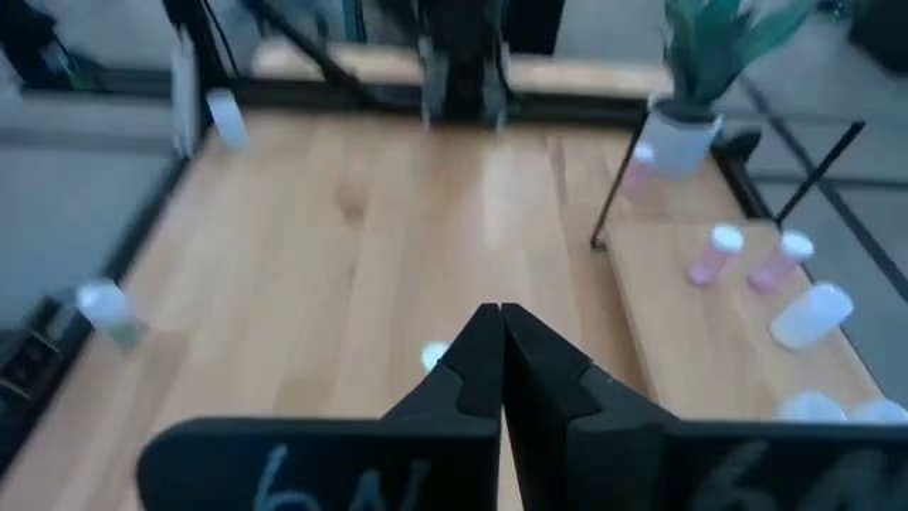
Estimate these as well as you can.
the small whitish medicine bottle at (820, 310) major axis length (centimetres)	6.6
the small whitish medicine bottle at (820, 310) depth estimate (centimetres)	37.2
